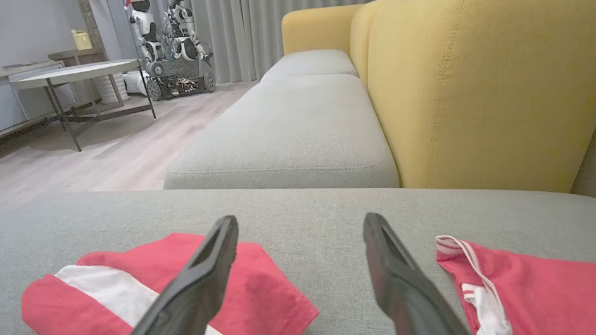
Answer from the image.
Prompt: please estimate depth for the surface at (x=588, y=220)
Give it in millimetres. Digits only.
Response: 391

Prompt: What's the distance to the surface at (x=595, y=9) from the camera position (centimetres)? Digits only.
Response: 47.2

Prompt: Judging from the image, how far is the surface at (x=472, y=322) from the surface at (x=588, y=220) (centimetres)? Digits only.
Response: 27.8

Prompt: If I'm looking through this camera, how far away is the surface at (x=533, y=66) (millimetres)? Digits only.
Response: 502

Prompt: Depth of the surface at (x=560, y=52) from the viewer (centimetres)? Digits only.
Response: 49.1

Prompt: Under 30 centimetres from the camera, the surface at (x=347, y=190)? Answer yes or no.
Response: no

